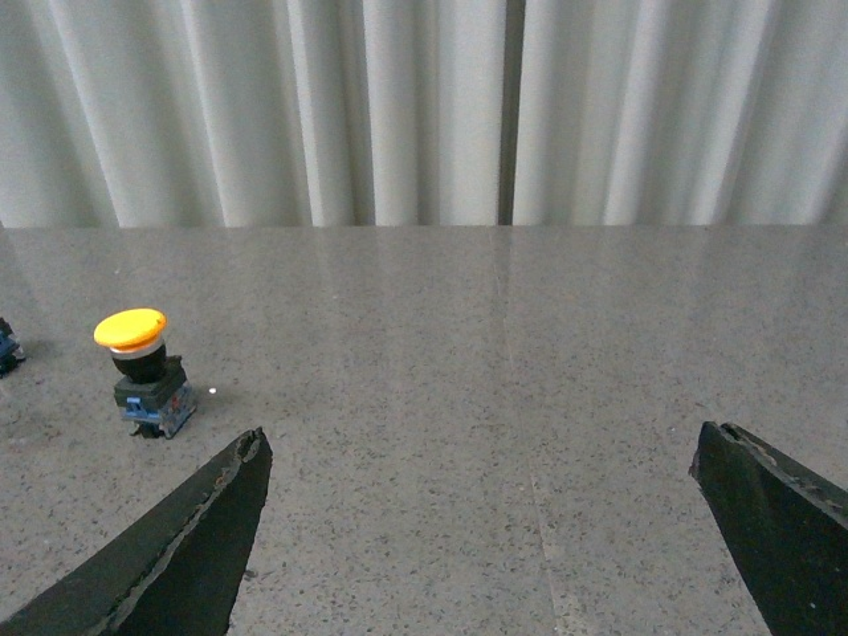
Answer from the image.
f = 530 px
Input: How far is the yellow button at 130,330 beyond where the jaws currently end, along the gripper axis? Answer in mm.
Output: 182 mm
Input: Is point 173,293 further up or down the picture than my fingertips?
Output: Up
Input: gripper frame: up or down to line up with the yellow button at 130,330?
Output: Down
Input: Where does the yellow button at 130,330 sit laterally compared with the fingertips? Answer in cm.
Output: Left by 17.7 cm
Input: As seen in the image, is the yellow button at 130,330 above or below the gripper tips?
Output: Above
